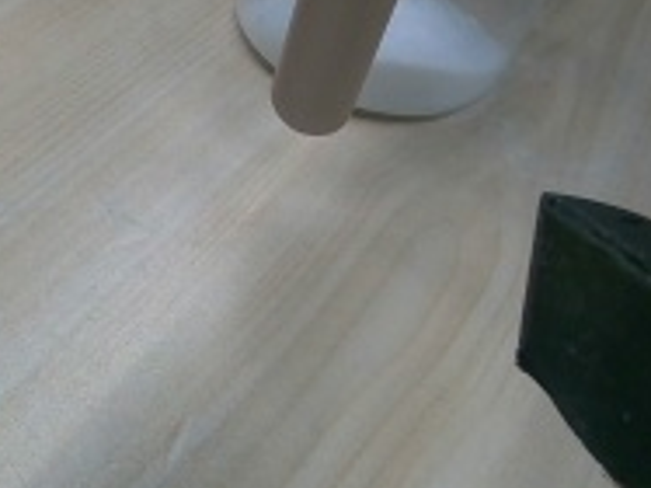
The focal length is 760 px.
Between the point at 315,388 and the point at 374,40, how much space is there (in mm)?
69

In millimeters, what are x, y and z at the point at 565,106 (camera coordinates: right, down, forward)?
(66, -39, 226)

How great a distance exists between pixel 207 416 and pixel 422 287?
0.06 meters

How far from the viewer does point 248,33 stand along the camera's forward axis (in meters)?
0.20

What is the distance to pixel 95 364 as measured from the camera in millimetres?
143

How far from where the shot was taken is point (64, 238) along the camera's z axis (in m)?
0.16

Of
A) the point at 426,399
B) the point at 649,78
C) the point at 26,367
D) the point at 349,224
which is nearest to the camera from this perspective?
the point at 26,367

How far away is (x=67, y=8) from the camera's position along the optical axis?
0.20 meters

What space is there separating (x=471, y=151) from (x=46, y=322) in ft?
0.39

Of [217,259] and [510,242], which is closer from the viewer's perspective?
[217,259]

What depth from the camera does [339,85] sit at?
152 millimetres

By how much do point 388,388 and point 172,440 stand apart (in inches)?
1.76

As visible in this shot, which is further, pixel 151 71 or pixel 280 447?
pixel 151 71

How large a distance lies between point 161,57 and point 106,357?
90mm

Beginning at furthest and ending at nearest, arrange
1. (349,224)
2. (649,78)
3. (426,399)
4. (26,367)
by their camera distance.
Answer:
1. (649,78)
2. (349,224)
3. (426,399)
4. (26,367)

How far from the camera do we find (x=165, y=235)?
0.17 m

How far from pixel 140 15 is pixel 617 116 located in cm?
13.8

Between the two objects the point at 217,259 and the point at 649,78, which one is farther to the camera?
the point at 649,78

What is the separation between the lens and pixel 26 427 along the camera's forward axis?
0.13 metres

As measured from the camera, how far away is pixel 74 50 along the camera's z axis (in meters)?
0.19

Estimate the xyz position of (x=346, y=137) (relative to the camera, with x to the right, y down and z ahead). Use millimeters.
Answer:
(5, -27, 197)

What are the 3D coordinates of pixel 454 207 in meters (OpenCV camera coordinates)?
(0.030, -0.009, 0.192)

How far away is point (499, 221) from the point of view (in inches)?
7.60
